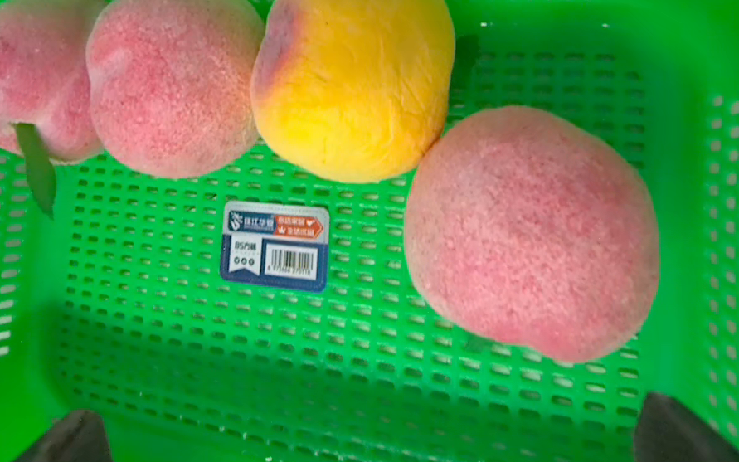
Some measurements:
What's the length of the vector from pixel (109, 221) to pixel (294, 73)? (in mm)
I'd say 169 mm.
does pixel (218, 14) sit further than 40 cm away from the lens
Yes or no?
No.
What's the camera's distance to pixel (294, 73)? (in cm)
The depth is 17.6 cm.
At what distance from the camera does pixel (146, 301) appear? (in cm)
It's about 28.9 cm away.
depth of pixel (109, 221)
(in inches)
Close to 11.6 in.
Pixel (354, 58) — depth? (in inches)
Estimated at 6.7 in.
